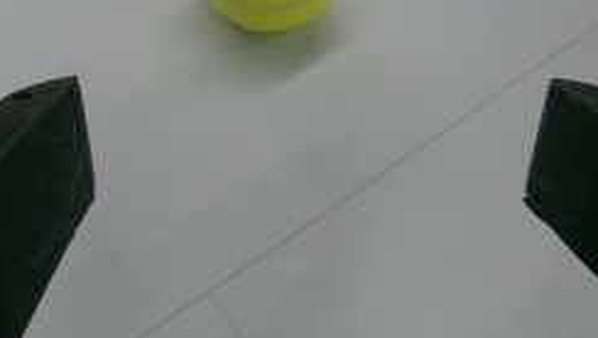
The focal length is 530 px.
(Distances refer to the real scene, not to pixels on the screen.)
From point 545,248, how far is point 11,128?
197 mm

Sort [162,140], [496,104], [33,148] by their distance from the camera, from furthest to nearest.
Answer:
1. [496,104]
2. [162,140]
3. [33,148]

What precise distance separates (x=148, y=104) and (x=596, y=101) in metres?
0.176

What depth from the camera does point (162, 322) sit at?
180mm

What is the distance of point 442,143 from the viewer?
23.0 cm

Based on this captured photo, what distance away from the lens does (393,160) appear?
223 mm

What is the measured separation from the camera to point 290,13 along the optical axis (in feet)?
0.723

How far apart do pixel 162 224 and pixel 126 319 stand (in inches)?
1.43

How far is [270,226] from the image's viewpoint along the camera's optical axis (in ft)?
0.663

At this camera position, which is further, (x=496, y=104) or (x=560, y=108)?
(x=496, y=104)

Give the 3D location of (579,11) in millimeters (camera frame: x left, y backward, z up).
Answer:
(-148, -283, 84)

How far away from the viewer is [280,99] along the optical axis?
0.231 m

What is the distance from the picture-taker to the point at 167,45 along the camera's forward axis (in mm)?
238

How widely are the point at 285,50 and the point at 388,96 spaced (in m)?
0.052

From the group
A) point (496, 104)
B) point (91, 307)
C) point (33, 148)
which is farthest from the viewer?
point (496, 104)

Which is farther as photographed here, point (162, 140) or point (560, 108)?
point (162, 140)

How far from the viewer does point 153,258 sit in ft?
0.623

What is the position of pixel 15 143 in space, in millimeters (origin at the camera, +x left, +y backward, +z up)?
(41, -74, 4)

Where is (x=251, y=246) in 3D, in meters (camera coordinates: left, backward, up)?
(0.018, -0.197, -0.028)

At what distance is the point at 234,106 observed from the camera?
0.743 ft

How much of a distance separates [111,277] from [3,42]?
12.3 centimetres

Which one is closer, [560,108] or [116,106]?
[560,108]

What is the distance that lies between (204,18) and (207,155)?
75 millimetres
